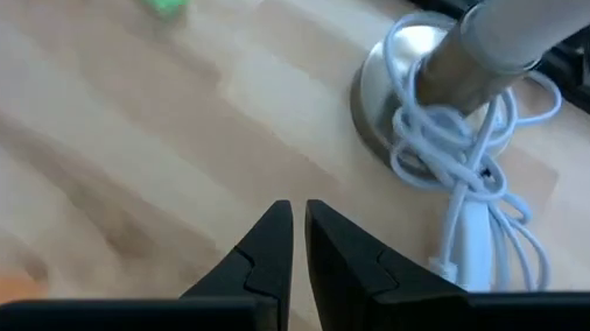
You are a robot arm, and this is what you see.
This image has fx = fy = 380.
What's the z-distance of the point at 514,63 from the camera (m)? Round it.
0.17 meters, roughly.
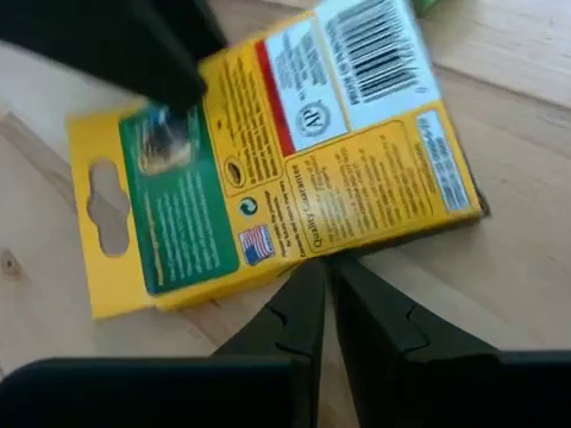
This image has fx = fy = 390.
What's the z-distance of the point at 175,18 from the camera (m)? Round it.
0.12 meters, roughly.
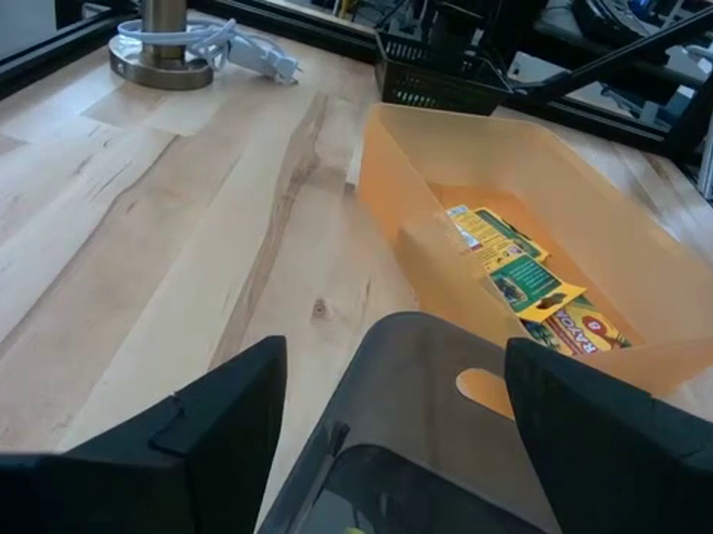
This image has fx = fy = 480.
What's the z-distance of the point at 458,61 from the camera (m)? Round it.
0.64 meters, roughly.
